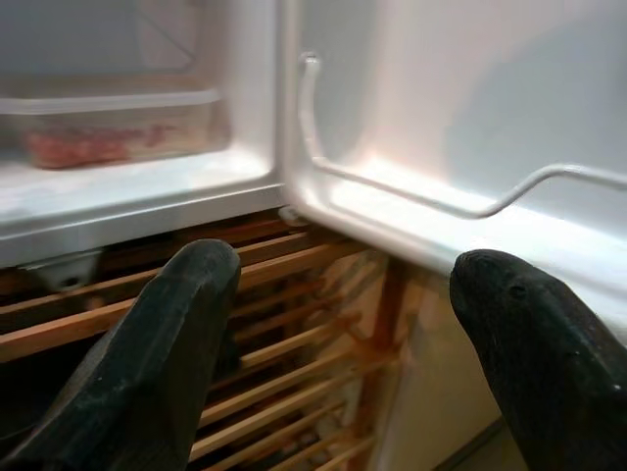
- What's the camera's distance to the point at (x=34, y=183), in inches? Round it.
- roughly 12 in
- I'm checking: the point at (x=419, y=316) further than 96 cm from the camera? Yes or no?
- no
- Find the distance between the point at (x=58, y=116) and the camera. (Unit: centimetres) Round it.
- roughly 32 cm
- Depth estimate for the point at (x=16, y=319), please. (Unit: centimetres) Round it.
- roughly 25 cm
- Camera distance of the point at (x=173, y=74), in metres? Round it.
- roughly 0.45 m
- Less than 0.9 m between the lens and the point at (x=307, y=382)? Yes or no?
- yes
